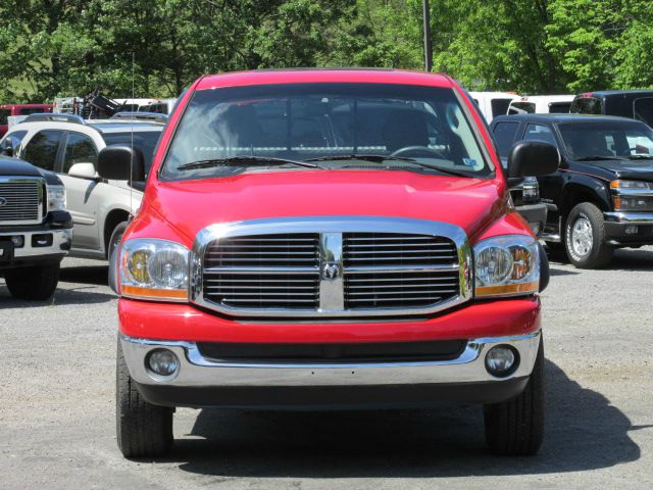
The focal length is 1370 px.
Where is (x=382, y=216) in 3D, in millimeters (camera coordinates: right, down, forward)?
(233, -118, 5738)

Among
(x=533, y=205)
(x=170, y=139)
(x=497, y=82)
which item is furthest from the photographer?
(x=497, y=82)

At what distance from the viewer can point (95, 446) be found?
6.62 meters

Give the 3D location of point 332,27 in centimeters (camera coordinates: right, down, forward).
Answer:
(21, -832, 5219)

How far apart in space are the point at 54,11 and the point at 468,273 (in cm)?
4814

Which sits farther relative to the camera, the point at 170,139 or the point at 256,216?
the point at 170,139

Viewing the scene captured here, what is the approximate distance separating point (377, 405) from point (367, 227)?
2.46 ft

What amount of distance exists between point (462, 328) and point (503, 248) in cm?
42

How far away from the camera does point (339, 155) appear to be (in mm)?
6738

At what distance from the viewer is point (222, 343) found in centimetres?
568

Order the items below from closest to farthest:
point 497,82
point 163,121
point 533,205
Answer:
point 533,205, point 163,121, point 497,82

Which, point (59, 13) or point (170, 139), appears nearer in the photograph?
point (170, 139)

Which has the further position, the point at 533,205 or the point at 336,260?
the point at 533,205

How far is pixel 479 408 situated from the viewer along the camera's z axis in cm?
760

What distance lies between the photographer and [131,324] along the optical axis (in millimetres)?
5832

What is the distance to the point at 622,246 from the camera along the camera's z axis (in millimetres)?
16297

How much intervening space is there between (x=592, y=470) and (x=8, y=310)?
794 cm

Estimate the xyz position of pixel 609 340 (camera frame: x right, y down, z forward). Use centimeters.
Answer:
(213, 72, 1029)

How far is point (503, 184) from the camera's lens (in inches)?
257

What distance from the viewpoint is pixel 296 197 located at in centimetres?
590

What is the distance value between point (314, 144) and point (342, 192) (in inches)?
36.6

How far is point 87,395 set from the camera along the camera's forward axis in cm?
811

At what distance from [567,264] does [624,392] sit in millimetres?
9258
